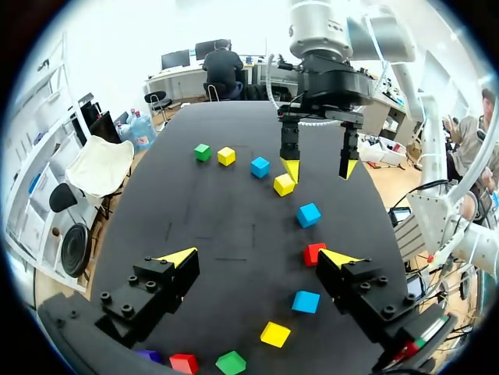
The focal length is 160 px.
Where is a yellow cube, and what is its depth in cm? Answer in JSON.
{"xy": [226, 154], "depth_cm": 37.6}
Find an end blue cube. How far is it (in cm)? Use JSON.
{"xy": [260, 167], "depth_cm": 35.1}
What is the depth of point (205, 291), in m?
0.22
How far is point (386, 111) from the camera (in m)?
1.35
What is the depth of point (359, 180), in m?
0.38
